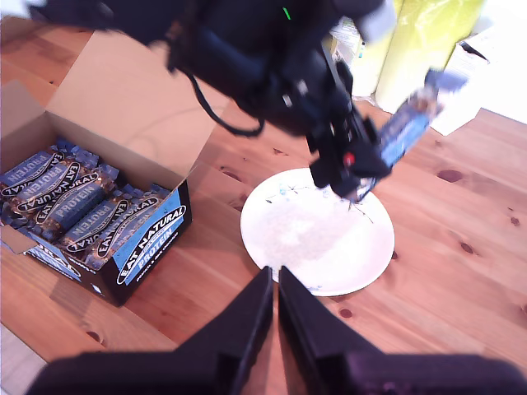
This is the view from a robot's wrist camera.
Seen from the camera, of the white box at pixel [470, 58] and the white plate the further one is the white box.
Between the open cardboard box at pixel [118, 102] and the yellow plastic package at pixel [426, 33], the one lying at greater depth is the yellow plastic package.
